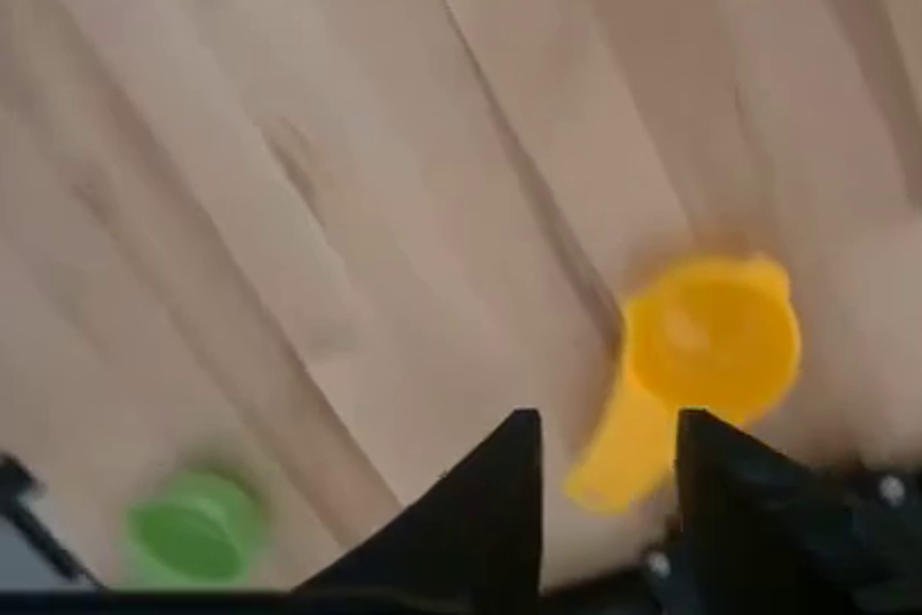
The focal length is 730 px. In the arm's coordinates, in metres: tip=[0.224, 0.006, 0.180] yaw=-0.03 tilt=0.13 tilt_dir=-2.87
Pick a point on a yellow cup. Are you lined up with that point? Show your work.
Yellow cup: pixel (708, 343)
Going straight down, the gripper lands at: (638, 170)
Error right in the image ≈ 0.030 m
Error up in the image ≈ -0.061 m
Image right, in the arm's axes = (cos(yaw), sin(yaw)) = (cos(-0.03), sin(-0.03)) = (1.000, -0.030)
Image up, in the arm's axes = (-sin(yaw), cos(yaw)) = (0.030, 1.000)
Move = error right · image right + error up · image up = 0.030 · (1.000, -0.030) + (-0.061) · (0.030, 1.000) = (0.028, -0.062) m
New position = tip + move = (0.224, 0.006) + (0.028, -0.062) = (0.252, -0.056) m
Length of the move = √(0.028² + (-0.062)²) = 0.068 m
Lined up (within 0.02 m)? 0.068 ≥ 0.02, so no
